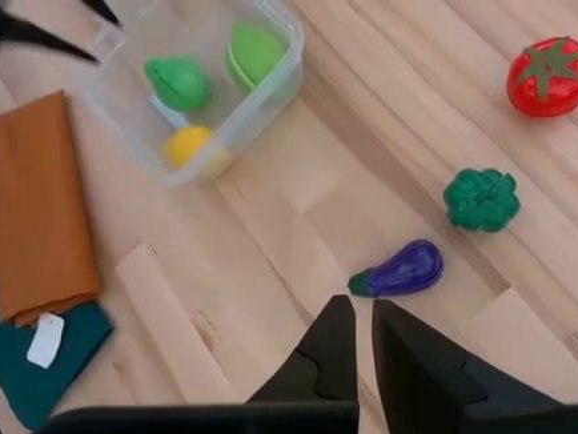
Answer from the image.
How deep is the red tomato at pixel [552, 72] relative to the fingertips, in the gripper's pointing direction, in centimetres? 21.9 cm ahead.
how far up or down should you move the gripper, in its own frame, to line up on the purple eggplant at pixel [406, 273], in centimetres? It's 7.5 cm down in the gripper's frame.
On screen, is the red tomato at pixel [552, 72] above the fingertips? Yes.
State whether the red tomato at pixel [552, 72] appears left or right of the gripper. Right, I think.
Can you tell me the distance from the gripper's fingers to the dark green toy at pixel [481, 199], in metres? That's about 0.210 m.
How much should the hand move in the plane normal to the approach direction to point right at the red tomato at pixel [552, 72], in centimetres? You'd move 15.0 cm right and 6.3 cm up.
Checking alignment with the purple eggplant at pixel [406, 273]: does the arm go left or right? Easy: right.
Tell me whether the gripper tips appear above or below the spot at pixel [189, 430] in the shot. In the shot, the gripper tips are above the spot at pixel [189, 430].
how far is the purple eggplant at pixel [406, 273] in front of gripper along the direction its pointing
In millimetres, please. Around 193 mm to go.
